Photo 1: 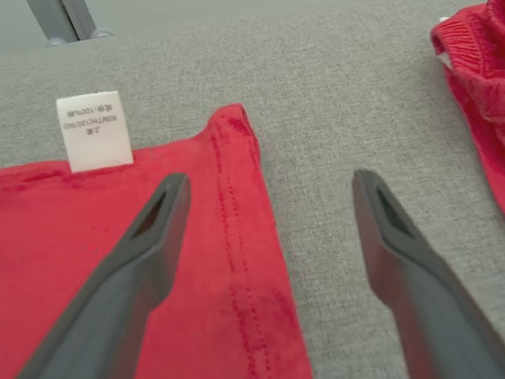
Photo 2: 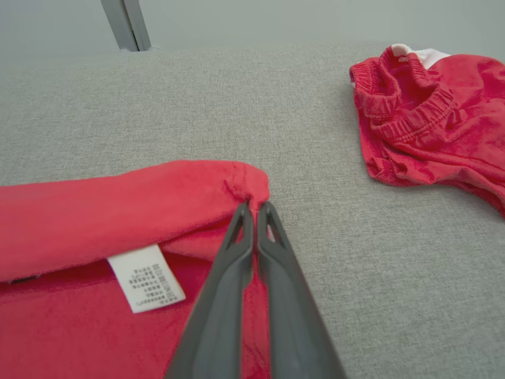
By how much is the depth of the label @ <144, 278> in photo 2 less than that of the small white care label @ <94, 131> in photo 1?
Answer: 6.0 cm
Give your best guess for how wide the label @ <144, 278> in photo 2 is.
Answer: 2.3 cm
